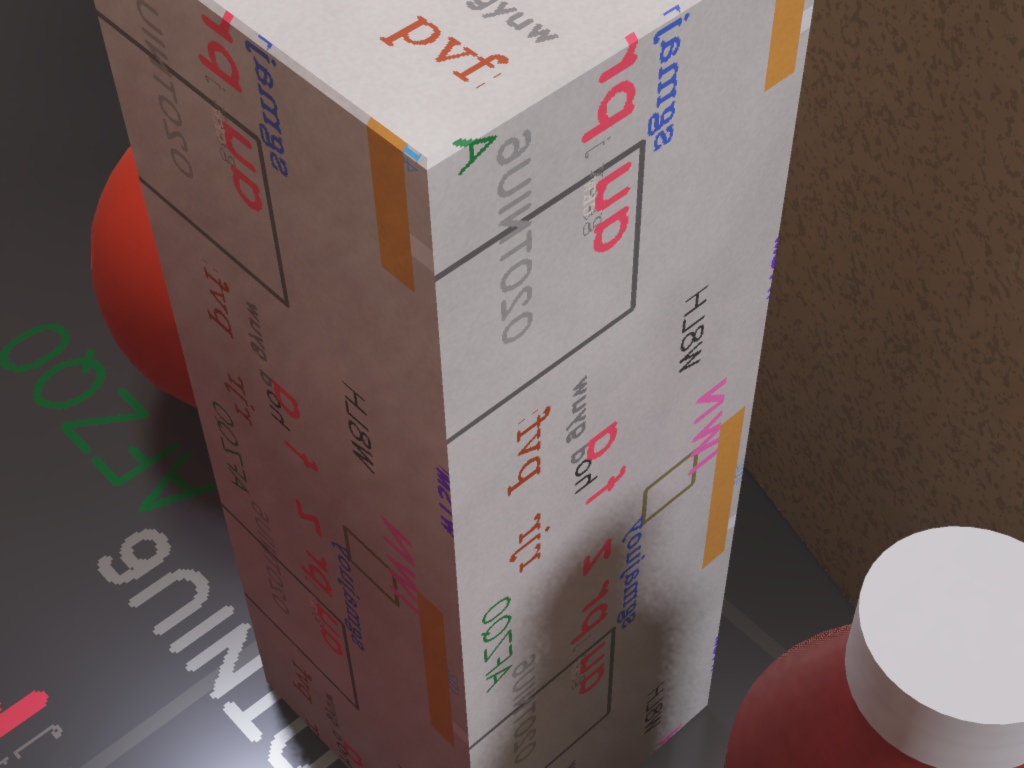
Find the distance between the spot at pixel (225, 10) and the camera. I need it in centimetres. Number only.
Answer:
20.2
Find the distance between the spot at pixel (571, 617) and the camera. I need it in centimetres. Number only.
Answer:
28.5
Find the distance between the spot at pixel (693, 454) and the camera. I need it in centimetres. Number only.
Answer:
28.2
